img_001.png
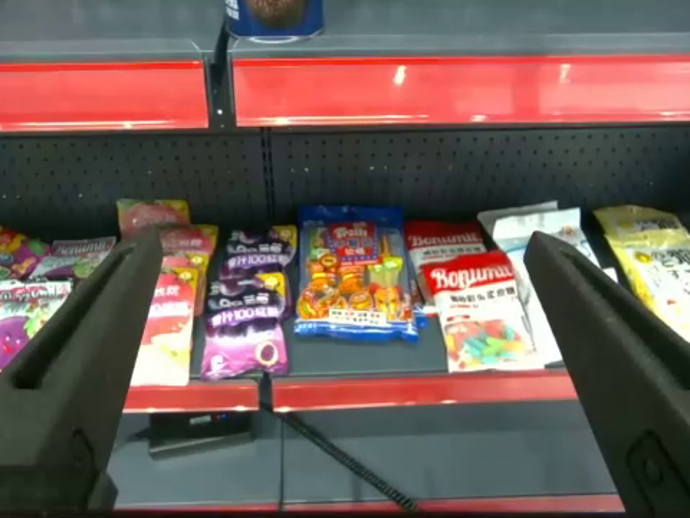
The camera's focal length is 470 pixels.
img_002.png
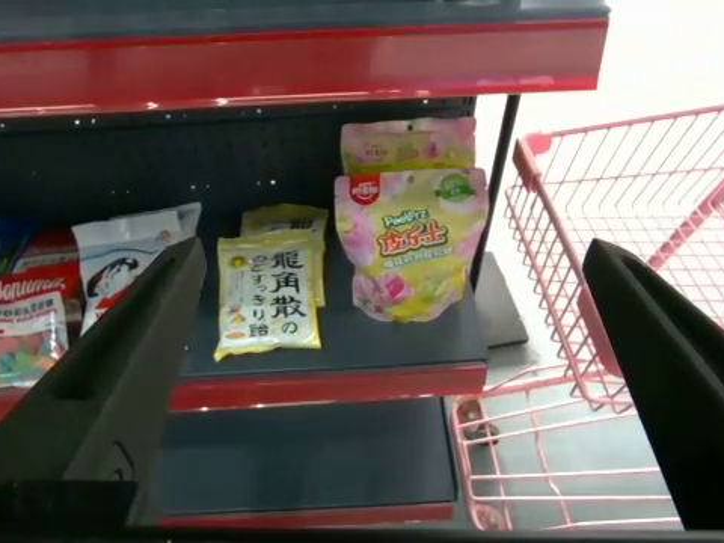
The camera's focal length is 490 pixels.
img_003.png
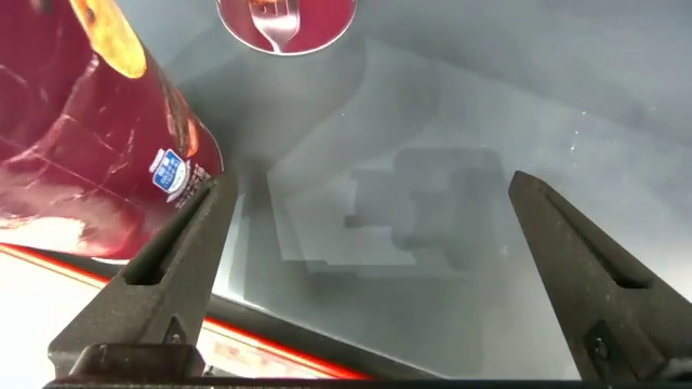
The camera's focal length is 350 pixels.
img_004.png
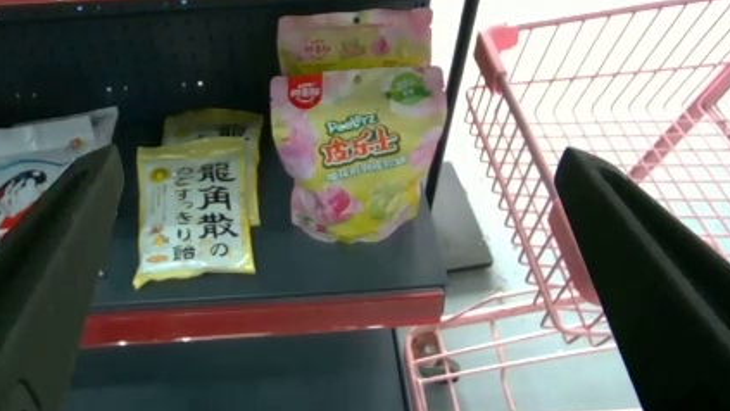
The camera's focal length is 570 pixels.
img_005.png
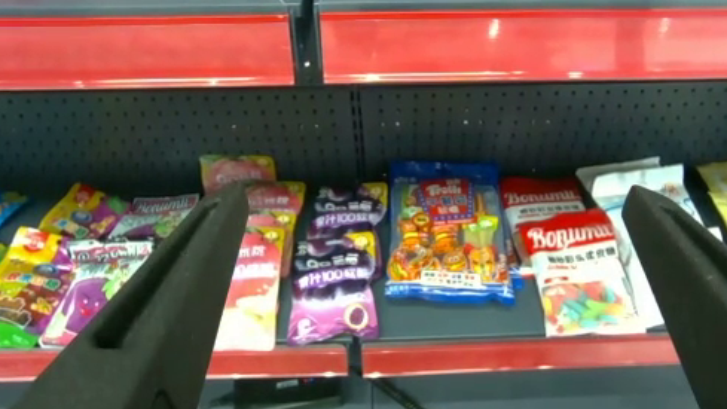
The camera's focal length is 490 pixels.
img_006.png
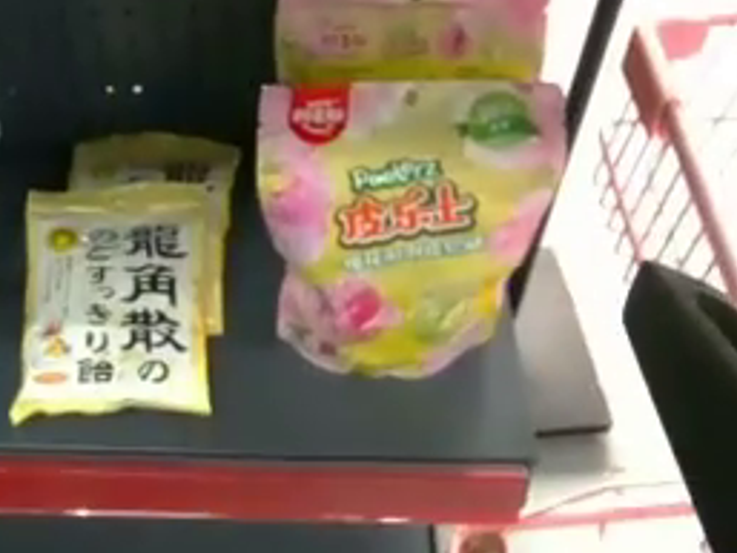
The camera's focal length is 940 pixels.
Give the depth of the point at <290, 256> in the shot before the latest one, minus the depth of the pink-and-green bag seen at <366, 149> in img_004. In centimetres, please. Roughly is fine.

9 centimeters

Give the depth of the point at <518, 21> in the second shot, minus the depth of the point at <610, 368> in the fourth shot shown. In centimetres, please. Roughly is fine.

-92 centimeters

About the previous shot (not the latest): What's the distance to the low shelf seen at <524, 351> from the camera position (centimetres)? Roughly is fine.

About 57 centimeters

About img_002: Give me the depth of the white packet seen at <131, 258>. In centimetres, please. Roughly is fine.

About 65 centimeters

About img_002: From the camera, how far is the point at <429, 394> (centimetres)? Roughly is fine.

About 62 centimeters

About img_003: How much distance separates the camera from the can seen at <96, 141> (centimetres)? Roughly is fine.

About 8 centimeters

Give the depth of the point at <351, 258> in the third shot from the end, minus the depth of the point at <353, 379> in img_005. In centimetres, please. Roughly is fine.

-27 centimeters

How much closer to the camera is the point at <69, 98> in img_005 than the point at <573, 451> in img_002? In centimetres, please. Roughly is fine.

38 centimeters

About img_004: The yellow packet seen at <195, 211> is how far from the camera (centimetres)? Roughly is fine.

About 62 centimeters

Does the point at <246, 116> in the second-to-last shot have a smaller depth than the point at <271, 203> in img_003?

No

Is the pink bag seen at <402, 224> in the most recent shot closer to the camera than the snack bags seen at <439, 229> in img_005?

Yes

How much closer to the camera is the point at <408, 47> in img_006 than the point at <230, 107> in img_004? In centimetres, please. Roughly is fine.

15 centimeters

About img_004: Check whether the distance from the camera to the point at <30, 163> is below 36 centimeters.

No

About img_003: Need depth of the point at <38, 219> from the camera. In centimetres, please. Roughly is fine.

About 8 centimeters

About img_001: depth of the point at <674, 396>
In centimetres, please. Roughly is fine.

About 8 centimeters

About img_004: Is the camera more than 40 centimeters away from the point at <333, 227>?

Yes

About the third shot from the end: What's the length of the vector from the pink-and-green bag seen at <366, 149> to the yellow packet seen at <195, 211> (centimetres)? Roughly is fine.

About 21 centimeters

